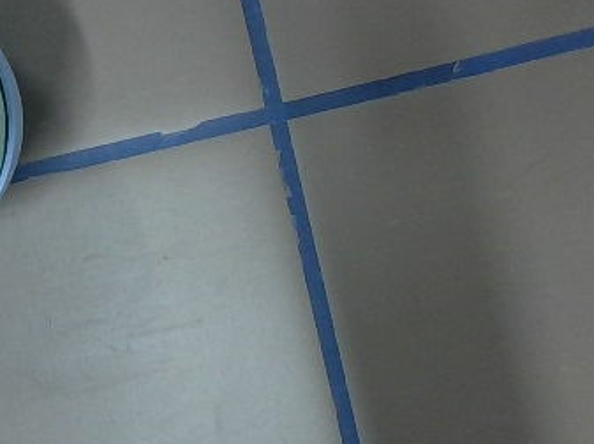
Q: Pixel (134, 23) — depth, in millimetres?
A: 440 mm
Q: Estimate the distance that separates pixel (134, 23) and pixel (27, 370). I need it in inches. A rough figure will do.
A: 8 in
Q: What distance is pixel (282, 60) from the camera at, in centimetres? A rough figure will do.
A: 44 cm
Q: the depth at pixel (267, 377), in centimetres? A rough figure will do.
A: 47 cm
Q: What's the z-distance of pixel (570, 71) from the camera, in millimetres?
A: 447 mm
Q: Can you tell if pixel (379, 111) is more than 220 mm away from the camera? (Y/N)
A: Y
